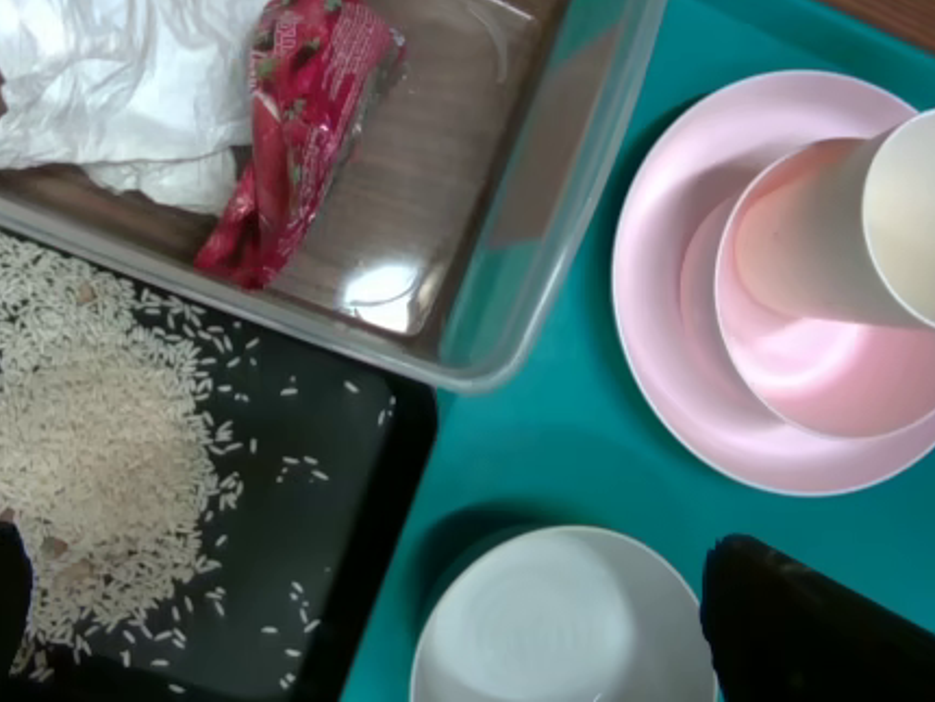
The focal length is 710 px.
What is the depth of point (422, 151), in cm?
31.0
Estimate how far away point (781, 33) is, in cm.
33.4
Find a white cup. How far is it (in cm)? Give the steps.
Location: (923, 224)
Endpoints: (894, 131), (894, 324)
Span in pixels = 324 - 131 = 193 px
True span ≈ 6.5 cm
Distance = focal length × true span / span in pixels = 710 × 6.5 / 193 = 23.9 cm
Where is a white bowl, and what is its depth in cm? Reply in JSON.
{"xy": [562, 627], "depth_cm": 30.8}
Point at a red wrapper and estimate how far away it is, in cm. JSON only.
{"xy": [305, 127], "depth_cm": 24.8}
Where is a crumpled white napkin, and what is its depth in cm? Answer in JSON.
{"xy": [140, 40], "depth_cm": 26.1}
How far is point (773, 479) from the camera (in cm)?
30.8
